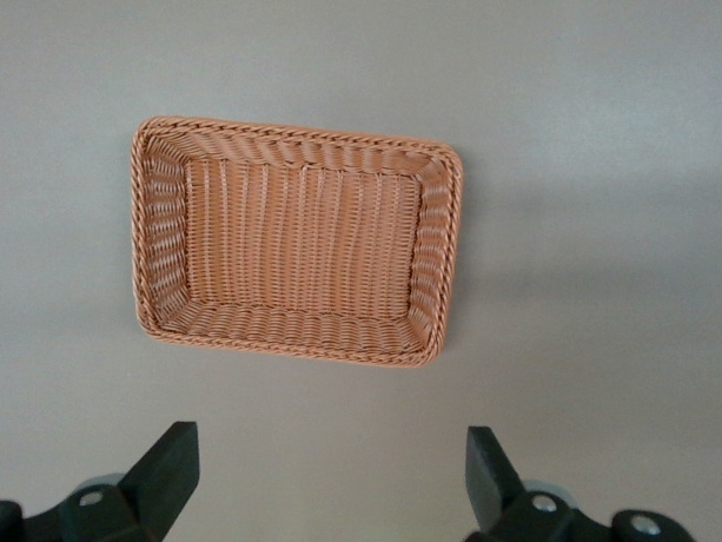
Compare the depth of the spot at (x=322, y=216) and the spot at (x=477, y=444). Which is farther? Format: JSON
Answer:
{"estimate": "spot at (x=322, y=216)"}
What is the true 3D distance from the spot at (x=4, y=367) to the spot at (x=54, y=501) in m? Format: JSON
Answer:
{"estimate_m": 0.205}
Estimate the distance that separates the spot at (x=57, y=326) and the spot at (x=233, y=236). Give it in m. Format: JSON
Answer:
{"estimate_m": 0.265}
Find the distance between the spot at (x=4, y=367) and the camera. Give it in m. Format: JSON
Answer:
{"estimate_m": 0.592}
